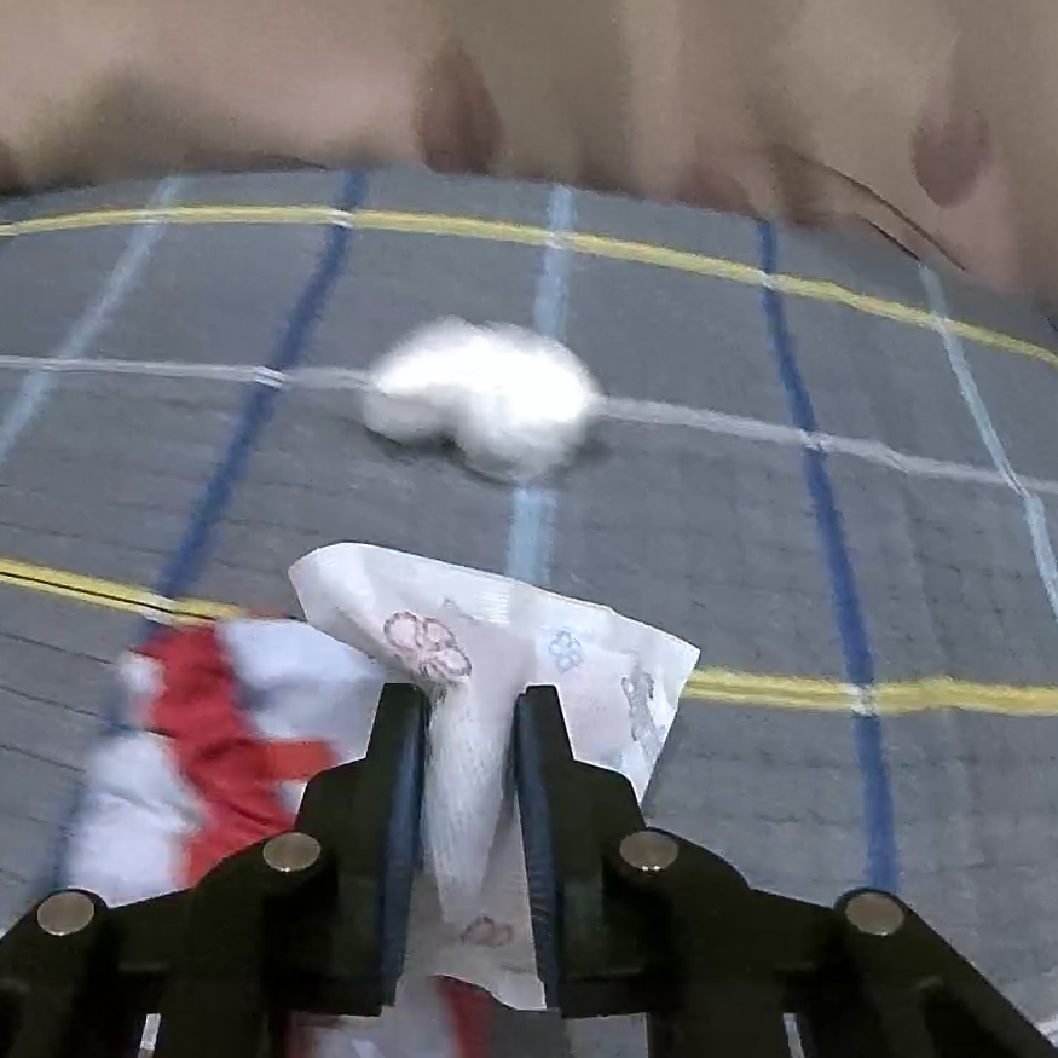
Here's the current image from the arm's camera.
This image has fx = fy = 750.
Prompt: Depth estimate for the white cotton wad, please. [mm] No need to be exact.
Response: 232 mm

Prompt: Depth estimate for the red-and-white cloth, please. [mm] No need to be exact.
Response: 148 mm

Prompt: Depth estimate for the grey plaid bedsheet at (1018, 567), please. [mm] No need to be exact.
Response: 226 mm

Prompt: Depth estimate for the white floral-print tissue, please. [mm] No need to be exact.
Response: 128 mm

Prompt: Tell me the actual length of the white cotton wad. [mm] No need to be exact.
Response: 71 mm

